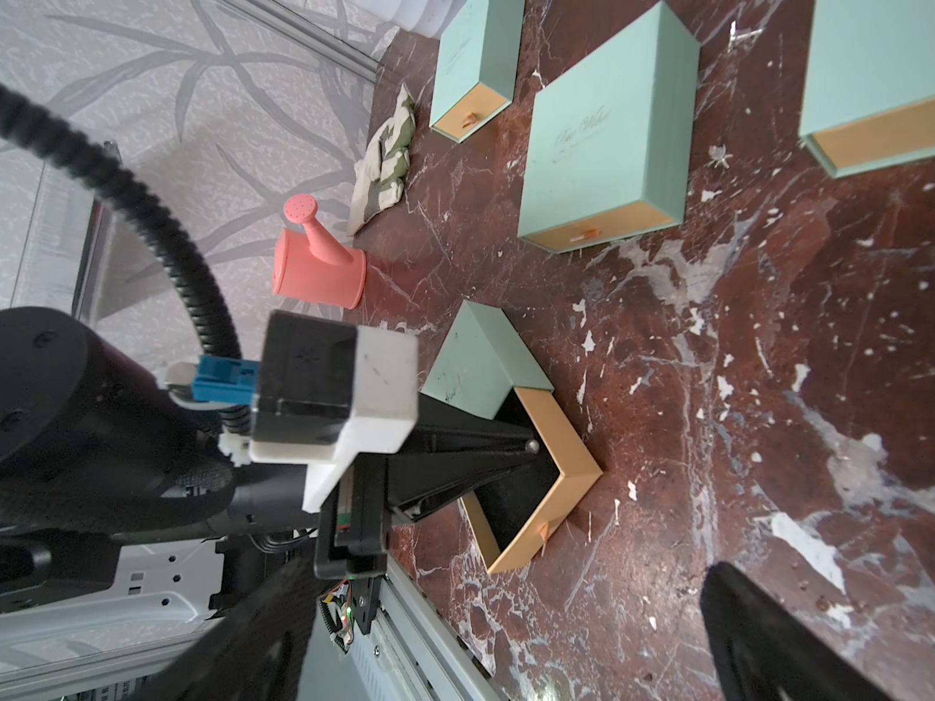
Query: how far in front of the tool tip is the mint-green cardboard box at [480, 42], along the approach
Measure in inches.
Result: approx. 13.3 in
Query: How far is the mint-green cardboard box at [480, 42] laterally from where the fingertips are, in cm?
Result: 2.4 cm to the left
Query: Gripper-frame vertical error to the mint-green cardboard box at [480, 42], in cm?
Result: 15.7 cm up
